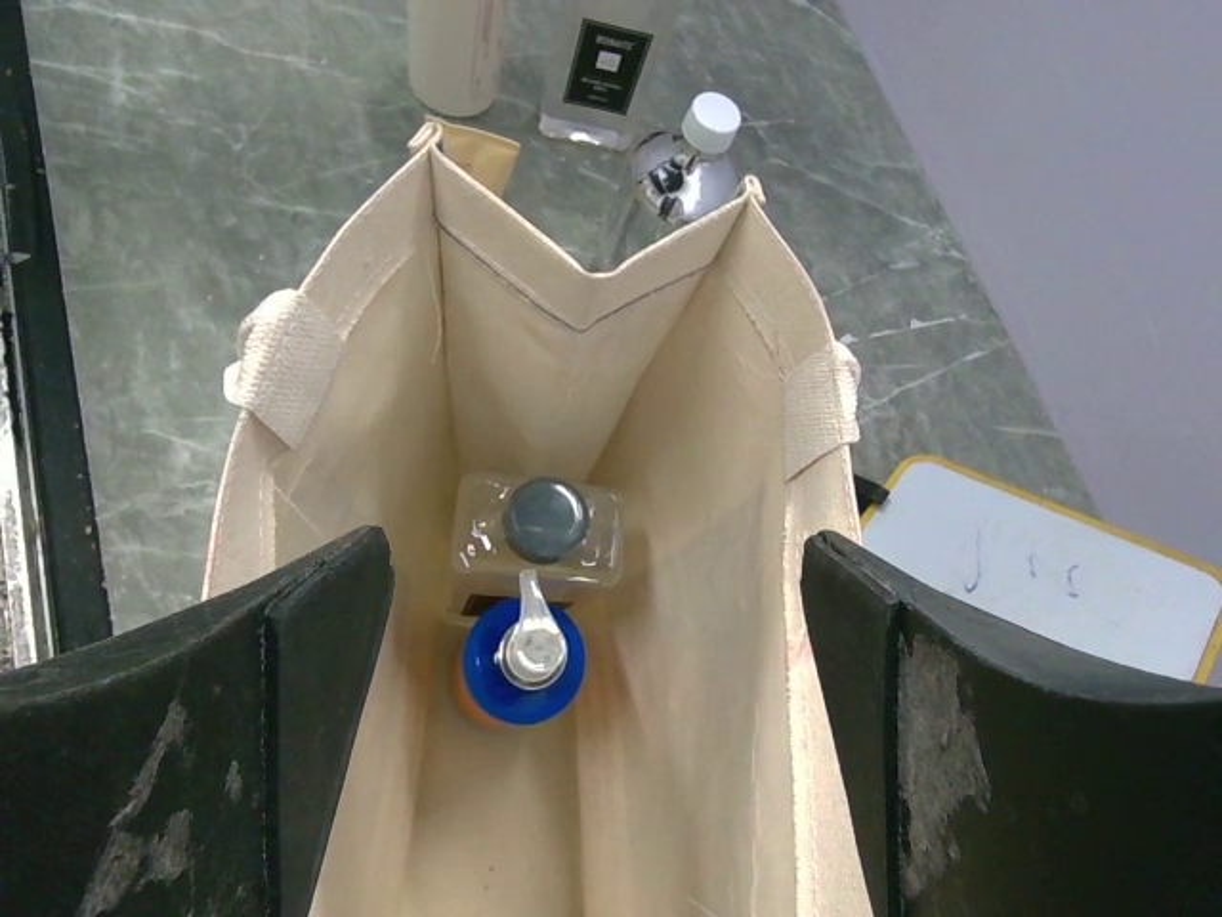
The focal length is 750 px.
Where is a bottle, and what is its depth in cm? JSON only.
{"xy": [520, 673], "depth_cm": 29.7}
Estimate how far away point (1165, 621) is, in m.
0.440
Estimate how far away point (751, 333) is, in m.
0.282
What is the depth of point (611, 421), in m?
0.348
